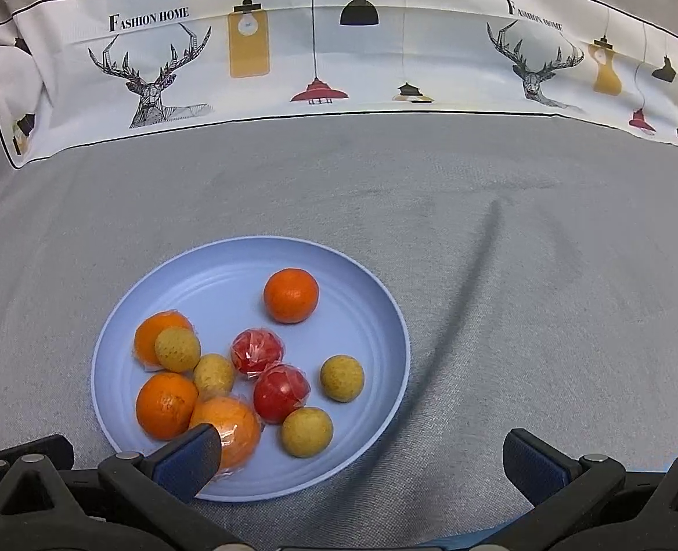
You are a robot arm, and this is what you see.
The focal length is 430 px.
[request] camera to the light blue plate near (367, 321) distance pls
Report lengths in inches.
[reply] 11.4in
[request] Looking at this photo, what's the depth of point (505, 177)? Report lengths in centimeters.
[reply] 45.5cm
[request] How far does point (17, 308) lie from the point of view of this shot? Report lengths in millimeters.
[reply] 302mm
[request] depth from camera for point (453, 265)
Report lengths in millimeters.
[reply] 344mm
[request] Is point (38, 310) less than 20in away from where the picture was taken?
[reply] Yep
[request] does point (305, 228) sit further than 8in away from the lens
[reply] Yep
